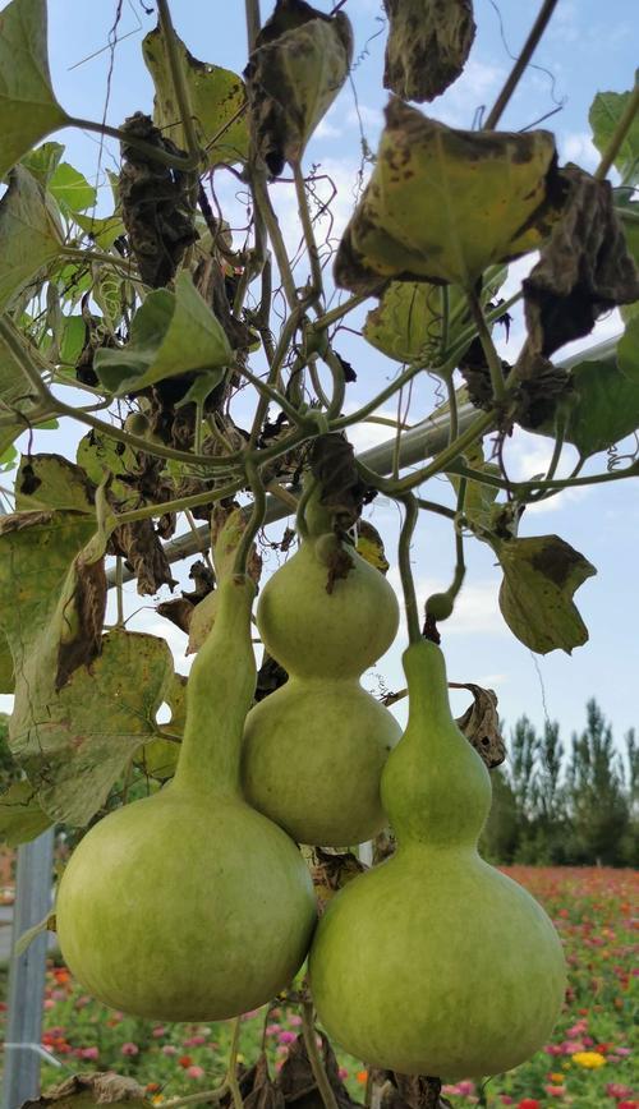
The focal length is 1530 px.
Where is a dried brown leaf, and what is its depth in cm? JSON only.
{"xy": [83, 620], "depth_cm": 110.2}
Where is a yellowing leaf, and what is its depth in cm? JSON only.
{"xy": [445, 203], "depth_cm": 89.2}
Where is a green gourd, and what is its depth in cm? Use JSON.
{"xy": [436, 920], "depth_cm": 96.5}
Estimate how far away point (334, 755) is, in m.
1.060
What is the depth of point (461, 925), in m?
0.961
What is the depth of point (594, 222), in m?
0.908
